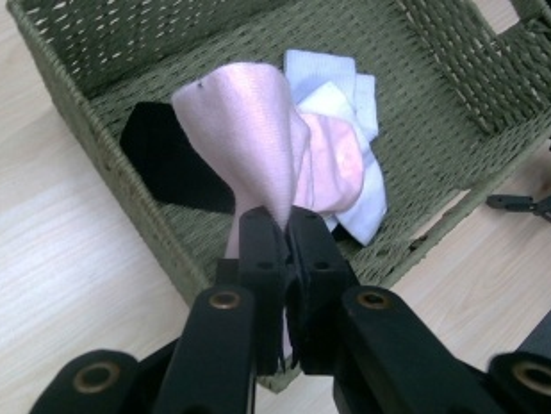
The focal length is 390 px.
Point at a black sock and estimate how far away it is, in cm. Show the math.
Position in the image: (170, 161)
Edges: (133, 111), (204, 211)
Apparent size = √((204 − 133)² + (211 − 111)²) = 123 px
Real size ≈ 9.8 cm
Distance = focal length × real size / apparent size = 390 × 9.8 / 123 = 31.1 cm
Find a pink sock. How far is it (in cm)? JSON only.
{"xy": [246, 145], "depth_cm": 10.2}
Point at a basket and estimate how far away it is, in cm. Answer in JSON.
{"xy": [132, 54], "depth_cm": 32.0}
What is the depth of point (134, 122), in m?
0.306
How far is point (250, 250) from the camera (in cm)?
8.7
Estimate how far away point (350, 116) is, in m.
0.343
